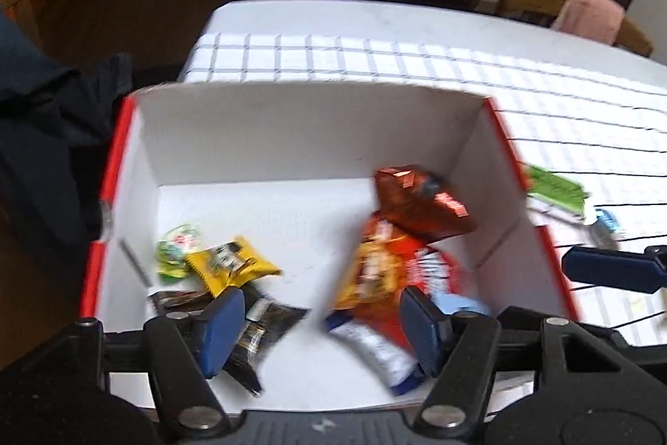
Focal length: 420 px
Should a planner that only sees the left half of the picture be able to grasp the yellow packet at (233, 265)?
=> Yes
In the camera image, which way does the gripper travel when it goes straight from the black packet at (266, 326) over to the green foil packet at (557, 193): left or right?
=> Right
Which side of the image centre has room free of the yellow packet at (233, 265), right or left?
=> Right
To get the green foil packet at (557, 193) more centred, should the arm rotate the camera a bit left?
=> No
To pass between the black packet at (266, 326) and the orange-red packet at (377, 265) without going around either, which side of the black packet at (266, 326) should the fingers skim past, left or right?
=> Right
